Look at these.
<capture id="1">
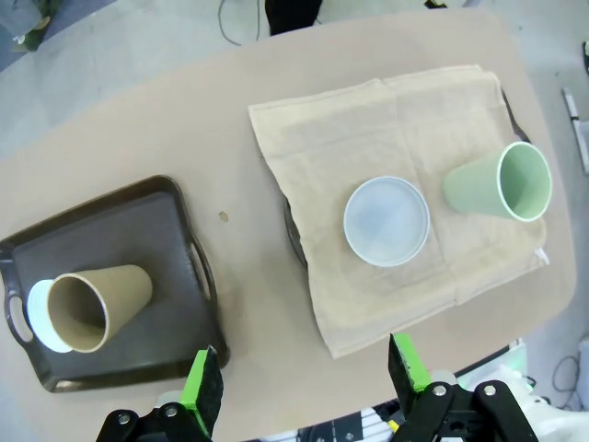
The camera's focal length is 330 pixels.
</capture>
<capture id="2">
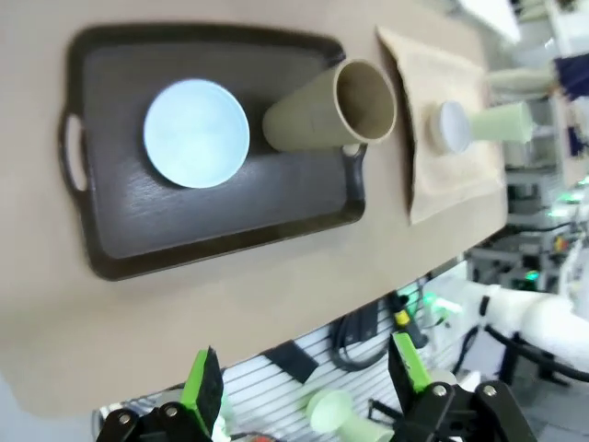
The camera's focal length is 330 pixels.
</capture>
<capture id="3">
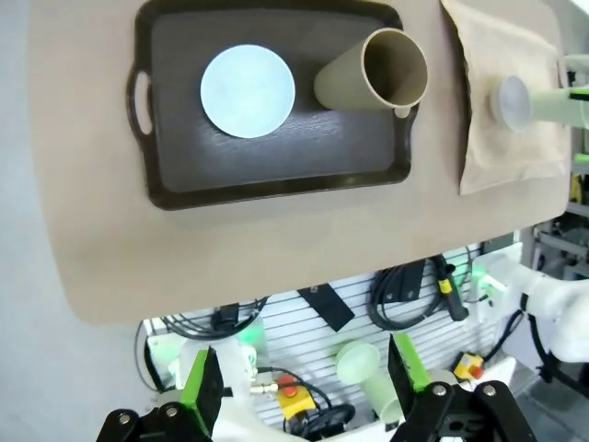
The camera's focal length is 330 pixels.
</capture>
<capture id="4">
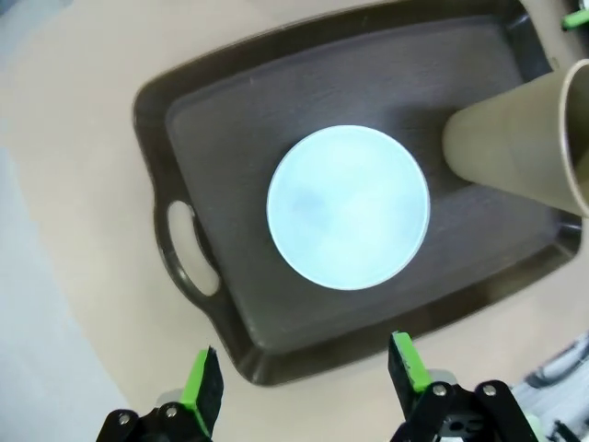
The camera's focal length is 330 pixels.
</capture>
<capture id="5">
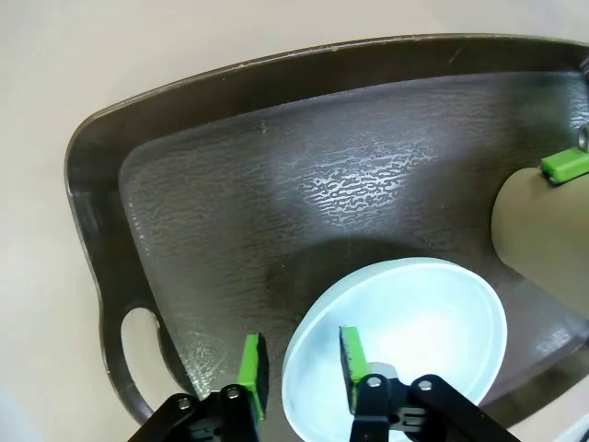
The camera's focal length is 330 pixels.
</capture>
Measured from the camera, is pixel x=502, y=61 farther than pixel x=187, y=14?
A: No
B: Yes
B
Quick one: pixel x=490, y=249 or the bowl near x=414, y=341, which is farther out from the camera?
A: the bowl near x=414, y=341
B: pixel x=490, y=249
B
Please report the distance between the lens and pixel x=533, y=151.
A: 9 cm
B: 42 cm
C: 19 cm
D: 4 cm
C
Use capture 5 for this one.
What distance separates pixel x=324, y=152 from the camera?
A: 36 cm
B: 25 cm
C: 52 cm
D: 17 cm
D
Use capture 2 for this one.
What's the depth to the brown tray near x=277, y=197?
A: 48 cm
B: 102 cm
A
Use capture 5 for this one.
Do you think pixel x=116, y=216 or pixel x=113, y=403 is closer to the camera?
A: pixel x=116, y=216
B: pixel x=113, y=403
A
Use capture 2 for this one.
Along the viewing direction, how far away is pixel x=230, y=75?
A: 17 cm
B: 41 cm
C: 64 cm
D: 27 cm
B
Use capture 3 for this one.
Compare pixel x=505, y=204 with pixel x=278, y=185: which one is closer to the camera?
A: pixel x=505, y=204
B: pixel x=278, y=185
B
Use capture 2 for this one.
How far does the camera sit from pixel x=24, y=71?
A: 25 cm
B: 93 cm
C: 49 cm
A
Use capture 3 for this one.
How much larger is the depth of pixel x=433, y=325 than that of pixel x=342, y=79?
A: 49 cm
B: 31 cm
A
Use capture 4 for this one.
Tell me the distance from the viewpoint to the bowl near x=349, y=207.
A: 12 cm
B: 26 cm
B
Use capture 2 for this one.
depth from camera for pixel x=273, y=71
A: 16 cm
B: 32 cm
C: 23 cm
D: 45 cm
D
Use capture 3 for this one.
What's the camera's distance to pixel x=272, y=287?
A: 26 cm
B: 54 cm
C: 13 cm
B
